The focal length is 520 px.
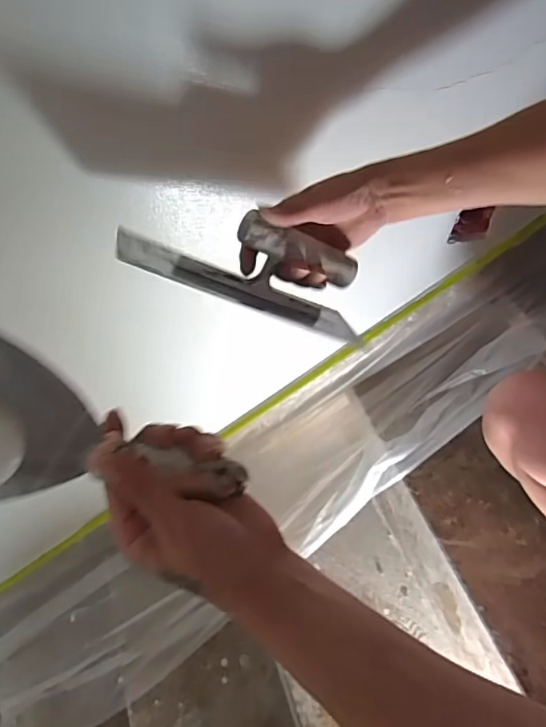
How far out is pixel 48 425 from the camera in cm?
30.9

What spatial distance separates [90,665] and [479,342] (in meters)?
0.873

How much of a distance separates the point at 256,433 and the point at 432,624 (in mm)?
392

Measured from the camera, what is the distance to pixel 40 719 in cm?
104.3

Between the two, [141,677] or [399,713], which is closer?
[399,713]

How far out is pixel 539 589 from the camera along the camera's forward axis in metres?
0.757

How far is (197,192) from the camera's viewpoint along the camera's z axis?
0.519 metres

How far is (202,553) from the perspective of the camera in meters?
0.325

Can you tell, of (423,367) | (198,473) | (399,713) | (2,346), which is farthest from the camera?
(423,367)

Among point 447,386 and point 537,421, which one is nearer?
point 537,421

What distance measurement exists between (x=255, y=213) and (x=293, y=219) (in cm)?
3.8

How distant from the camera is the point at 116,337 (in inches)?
38.29

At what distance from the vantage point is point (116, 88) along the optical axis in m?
0.401

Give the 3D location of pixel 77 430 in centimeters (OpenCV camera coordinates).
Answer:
(-11.8, 3.4, 31.7)

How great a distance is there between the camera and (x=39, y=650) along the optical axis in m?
1.090

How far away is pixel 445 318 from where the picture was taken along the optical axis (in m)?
0.837

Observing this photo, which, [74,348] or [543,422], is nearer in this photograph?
[543,422]

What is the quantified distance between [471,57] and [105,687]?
1.096 metres

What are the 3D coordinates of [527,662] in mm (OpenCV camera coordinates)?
(300, 338, 704)

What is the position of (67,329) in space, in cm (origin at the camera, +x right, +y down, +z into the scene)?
(-37.5, -7.7, 92.9)

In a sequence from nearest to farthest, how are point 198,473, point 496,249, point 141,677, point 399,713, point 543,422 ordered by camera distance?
point 399,713 < point 198,473 < point 543,422 < point 496,249 < point 141,677

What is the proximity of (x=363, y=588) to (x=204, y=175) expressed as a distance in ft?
2.321

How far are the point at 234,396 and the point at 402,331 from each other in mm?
379
